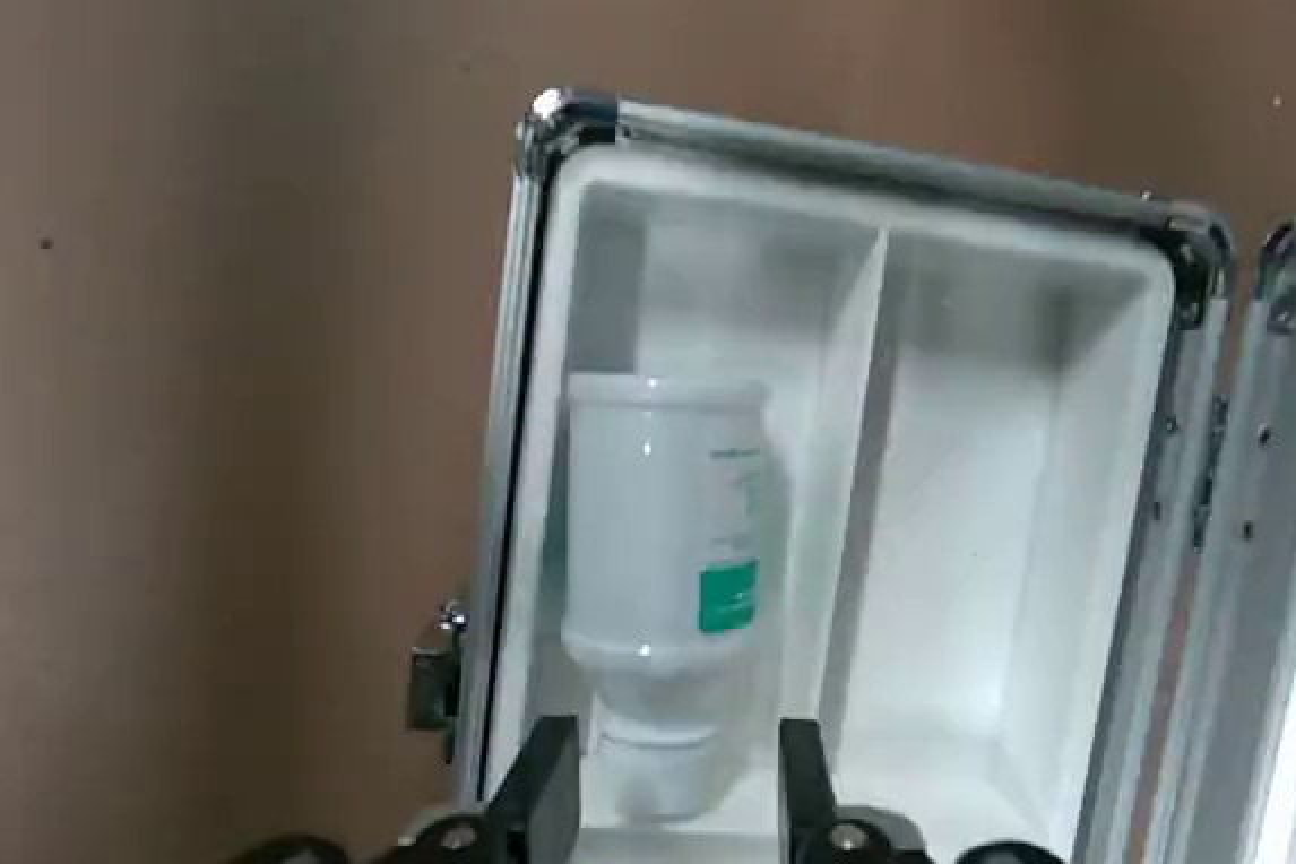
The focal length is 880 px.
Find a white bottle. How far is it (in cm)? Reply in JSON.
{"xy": [666, 453], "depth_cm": 18.2}
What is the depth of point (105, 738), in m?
0.286
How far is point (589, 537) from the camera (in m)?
0.185
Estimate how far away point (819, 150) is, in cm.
17.9
